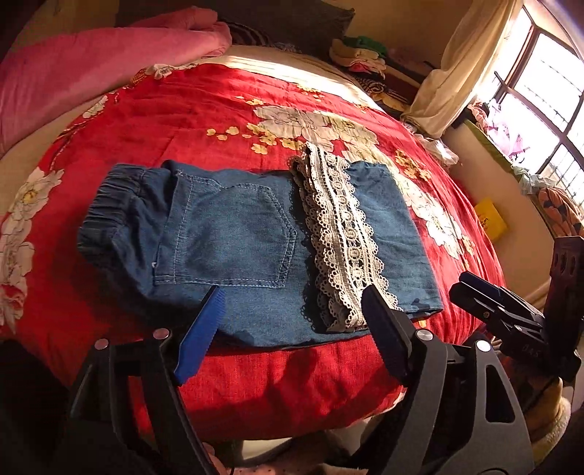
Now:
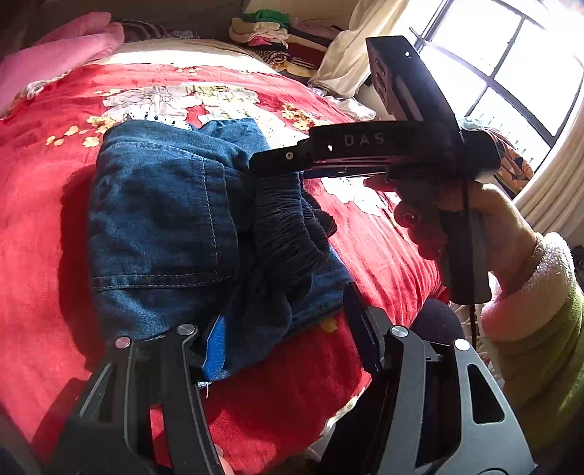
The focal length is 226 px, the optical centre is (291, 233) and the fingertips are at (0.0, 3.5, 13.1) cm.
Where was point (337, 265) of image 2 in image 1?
[434, 286]
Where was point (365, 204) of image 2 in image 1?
[450, 248]
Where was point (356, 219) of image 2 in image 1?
[445, 258]
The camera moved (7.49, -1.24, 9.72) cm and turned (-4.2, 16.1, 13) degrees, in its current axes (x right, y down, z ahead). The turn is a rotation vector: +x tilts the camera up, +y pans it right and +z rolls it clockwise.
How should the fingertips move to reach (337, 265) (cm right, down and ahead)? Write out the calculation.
Same point in image 1: (434, 286)
Lens distortion: too large to triangulate
Depth by eye ≈ 17.0 cm
Right of the camera ≈ 3.6 cm
Down from the camera ≈ 2.5 cm
From the fingertips = (right, down, depth) - fingertips = (3.6, 2.5, 17.0) - (0.0, 3.5, 13.1) = (3.6, -1.0, 3.9) cm
Between the fingers? no
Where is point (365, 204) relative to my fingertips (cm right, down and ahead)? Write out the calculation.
Same point in image 1: (450, 248)
Lens distortion: too large to triangulate
Depth by eye ≈ 27.5 cm
Right of the camera ≈ 9.5 cm
Down from the camera ≈ -3.7 cm
From the fingertips = (right, down, depth) - fingertips = (9.5, -3.7, 27.5) - (0.0, 3.5, 13.1) = (9.5, -7.2, 14.4) cm
Between the fingers? no
